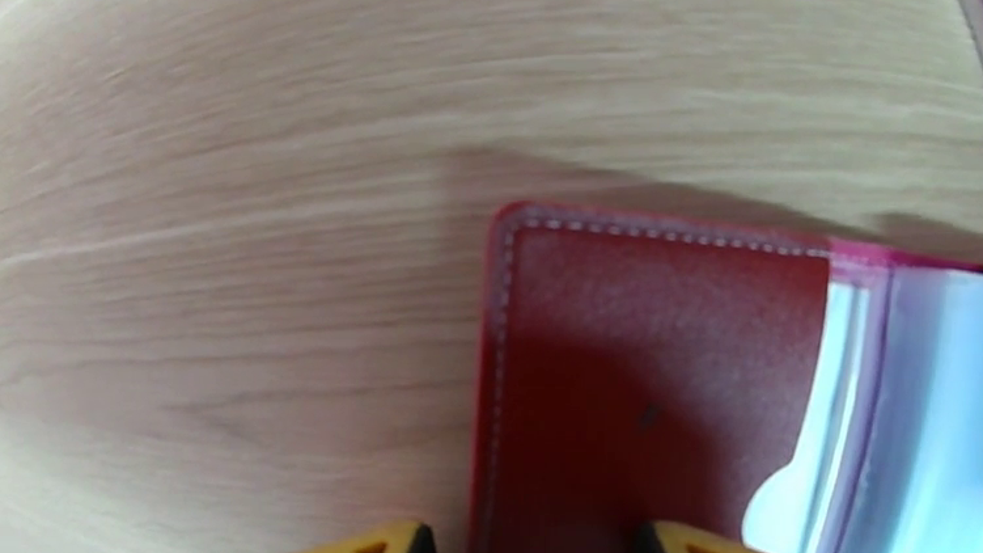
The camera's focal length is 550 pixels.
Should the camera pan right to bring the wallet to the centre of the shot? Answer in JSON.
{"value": "yes"}
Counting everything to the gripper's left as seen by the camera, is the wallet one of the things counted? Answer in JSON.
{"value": "no"}
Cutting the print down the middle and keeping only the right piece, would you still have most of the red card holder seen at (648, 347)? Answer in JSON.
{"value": "yes"}
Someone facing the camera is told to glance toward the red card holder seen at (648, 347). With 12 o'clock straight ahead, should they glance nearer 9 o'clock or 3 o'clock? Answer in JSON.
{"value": "9 o'clock"}
